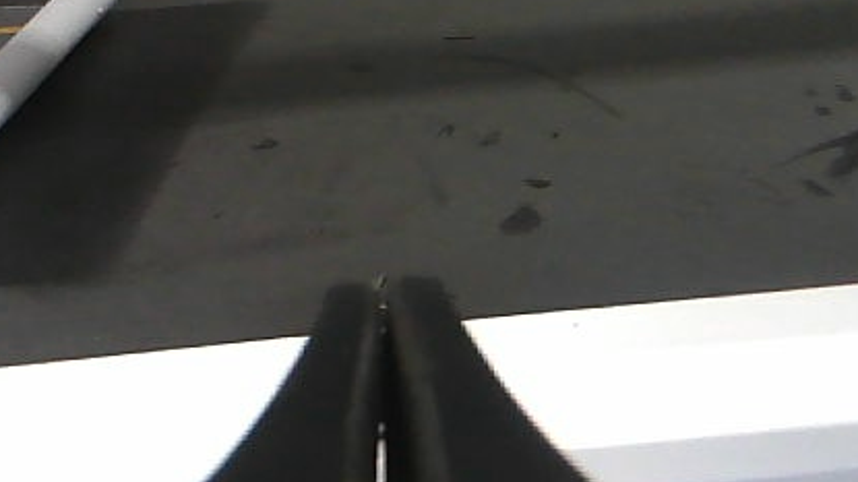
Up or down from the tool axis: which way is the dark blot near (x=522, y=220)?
down

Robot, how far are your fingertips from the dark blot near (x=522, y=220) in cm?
35.6

